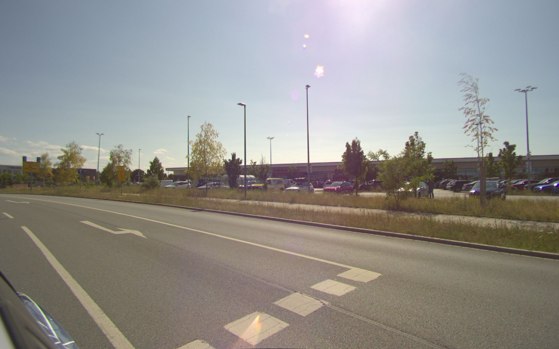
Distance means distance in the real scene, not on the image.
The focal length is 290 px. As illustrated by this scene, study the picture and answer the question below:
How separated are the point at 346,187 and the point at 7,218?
25.3m

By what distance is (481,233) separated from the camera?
8.27 metres

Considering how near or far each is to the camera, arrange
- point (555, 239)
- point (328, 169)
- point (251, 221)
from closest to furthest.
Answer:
point (555, 239), point (251, 221), point (328, 169)

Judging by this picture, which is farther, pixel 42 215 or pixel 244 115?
pixel 244 115

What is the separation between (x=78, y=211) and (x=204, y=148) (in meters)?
15.3

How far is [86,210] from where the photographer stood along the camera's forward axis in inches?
582

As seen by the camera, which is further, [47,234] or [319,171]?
[319,171]

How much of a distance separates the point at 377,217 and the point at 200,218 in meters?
7.05

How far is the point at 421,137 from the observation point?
20.3 m

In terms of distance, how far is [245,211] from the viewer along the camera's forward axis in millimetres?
13698

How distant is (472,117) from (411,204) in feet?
16.3

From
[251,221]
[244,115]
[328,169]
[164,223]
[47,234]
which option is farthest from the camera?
[328,169]

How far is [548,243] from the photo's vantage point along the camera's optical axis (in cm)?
641

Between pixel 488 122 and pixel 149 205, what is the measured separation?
19.4 meters

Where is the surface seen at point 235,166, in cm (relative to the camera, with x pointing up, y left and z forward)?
(81, 464, 3355)

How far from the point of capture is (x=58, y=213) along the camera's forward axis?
43.3 feet

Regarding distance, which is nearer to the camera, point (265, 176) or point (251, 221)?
point (251, 221)

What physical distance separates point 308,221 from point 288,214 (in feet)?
9.31

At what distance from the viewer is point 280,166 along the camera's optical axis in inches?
3044

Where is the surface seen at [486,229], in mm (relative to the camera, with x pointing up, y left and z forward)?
(-1623, -6341, 8719)

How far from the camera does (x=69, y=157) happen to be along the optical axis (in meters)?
47.0

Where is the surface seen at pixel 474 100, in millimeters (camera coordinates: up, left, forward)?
(3381, -9448, 13769)

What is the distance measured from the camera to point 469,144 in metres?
14.0
